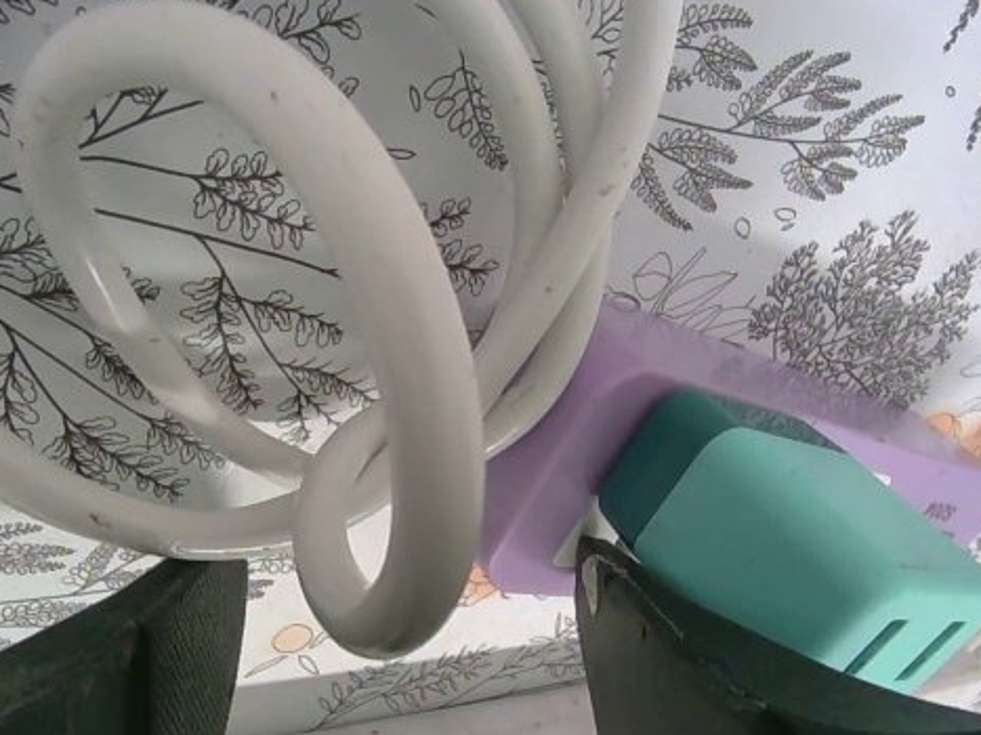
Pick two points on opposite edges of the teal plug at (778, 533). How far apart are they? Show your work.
True span: about 5.5 cm
Edges: (638, 430), (946, 658)
Span in the image = sqrt((946 - 638)^2 + (658 - 430)^2) = 383 px
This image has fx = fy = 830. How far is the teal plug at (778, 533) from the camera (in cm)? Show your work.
Distance = focal length * true span / span in the image = 830 * 5.5 / 383 = 11.9 cm
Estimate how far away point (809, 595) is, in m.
0.104
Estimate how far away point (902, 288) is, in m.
0.192
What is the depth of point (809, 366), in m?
0.196
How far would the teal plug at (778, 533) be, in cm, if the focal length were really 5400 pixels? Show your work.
Distance = focal length * true span / span in the image = 5400 * 5.5 / 383 = 77.5 cm
